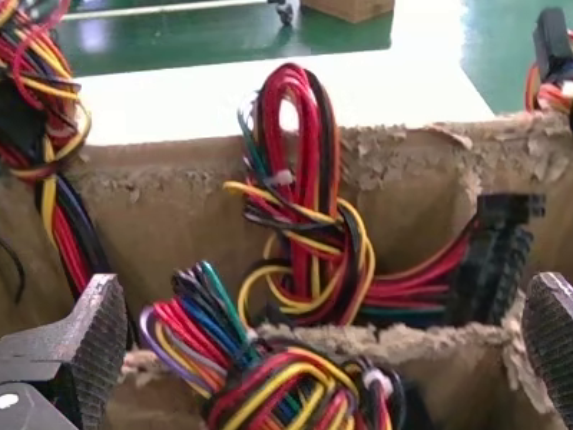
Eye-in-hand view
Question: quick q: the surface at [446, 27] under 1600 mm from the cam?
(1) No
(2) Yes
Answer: (1) No

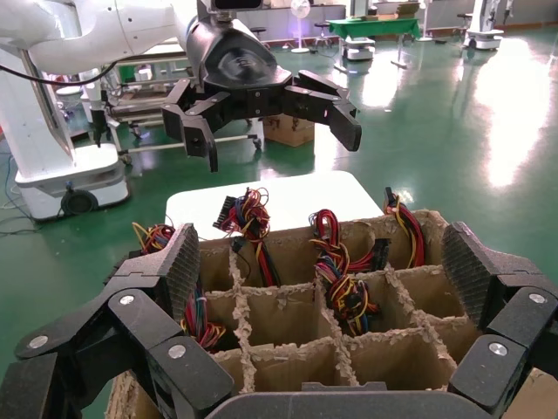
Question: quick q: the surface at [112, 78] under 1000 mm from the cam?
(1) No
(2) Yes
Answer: (1) No

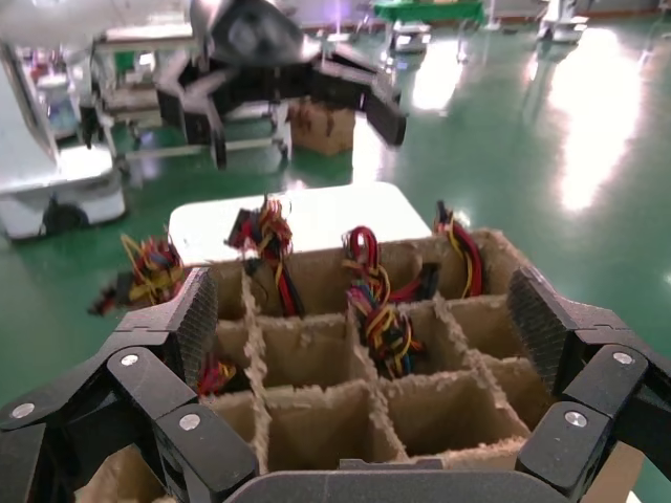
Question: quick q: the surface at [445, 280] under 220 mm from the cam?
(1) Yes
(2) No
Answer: (2) No

